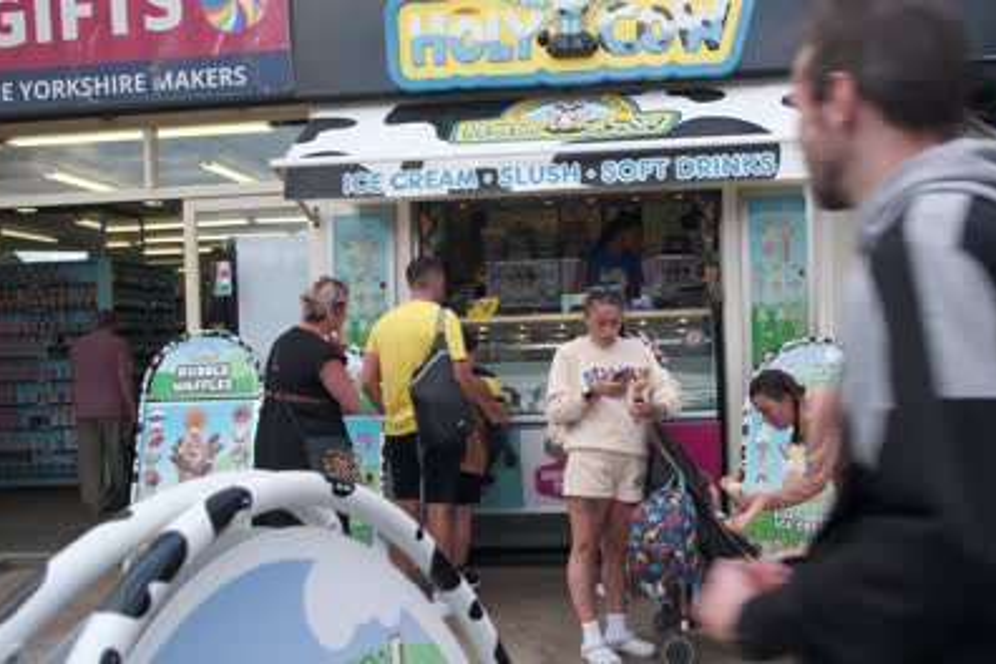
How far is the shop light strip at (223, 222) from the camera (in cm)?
801.6
